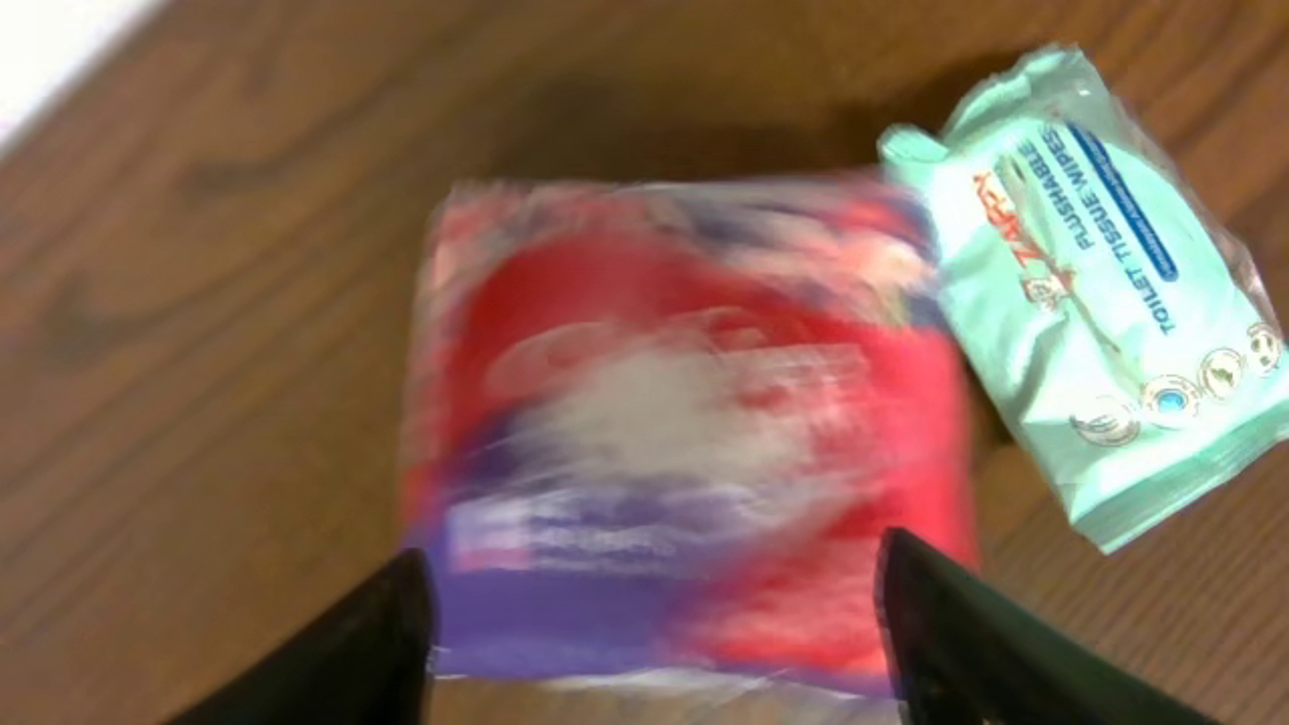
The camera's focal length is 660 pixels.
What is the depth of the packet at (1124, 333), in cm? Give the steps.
Physical size ≈ 12.5 cm
Opposite edges: (975, 91), (1217, 484)
Apparent size = √((1217 − 975)² + (484 − 91)²) = 462 px
Depth = focal length × physical size ÷ apparent size = 660 × 12.5 ÷ 462 = 17.9 cm
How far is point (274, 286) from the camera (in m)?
0.235
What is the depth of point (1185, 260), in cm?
16.9
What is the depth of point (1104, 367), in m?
0.171
